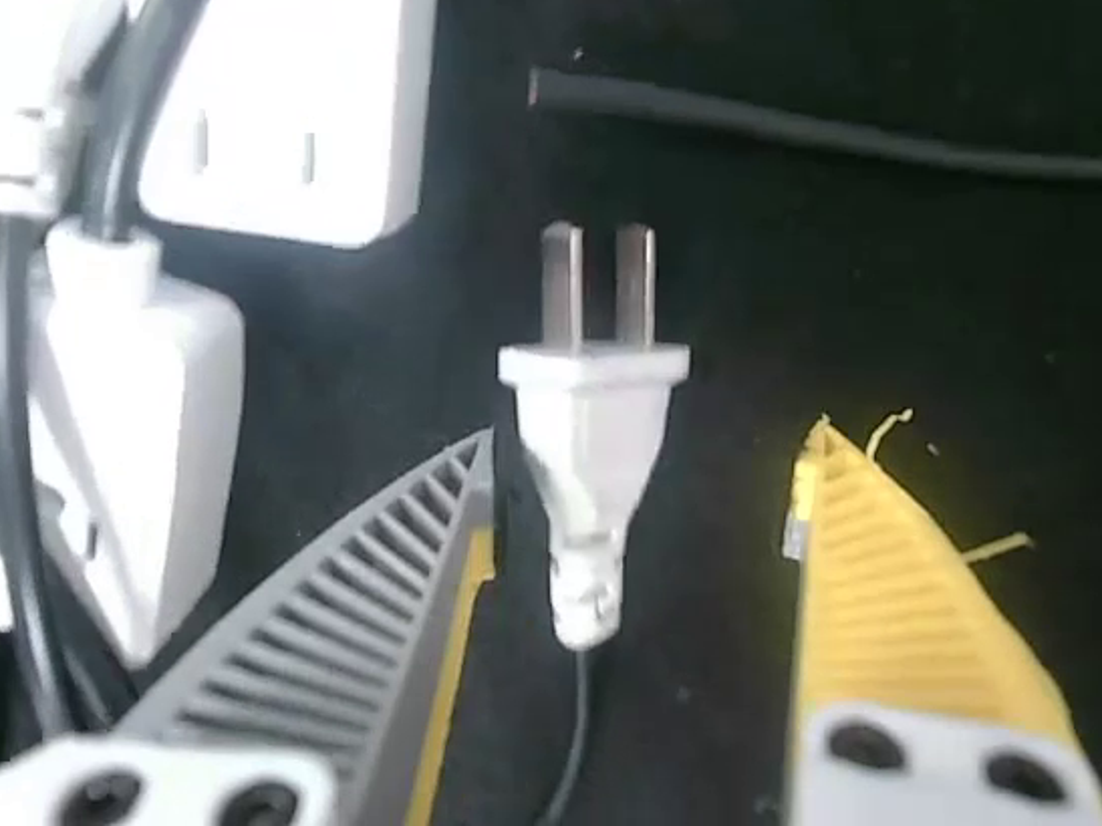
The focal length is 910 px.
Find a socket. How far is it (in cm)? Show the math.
Pixel: (289, 135)
Edges: (197, 34), (429, 57)
Apparent size = sqrt((429 - 197)**2 + (57 - 34)**2) = 233 px
Actual size ~ 2.6 cm
Distance from the camera = focal length * actual size / apparent size = 910 * 2.6 / 233 = 10.2 cm
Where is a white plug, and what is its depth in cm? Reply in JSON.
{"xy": [589, 397], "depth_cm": 10.9}
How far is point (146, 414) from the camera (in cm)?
10.9
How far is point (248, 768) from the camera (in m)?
0.07
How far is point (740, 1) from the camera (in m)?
0.12
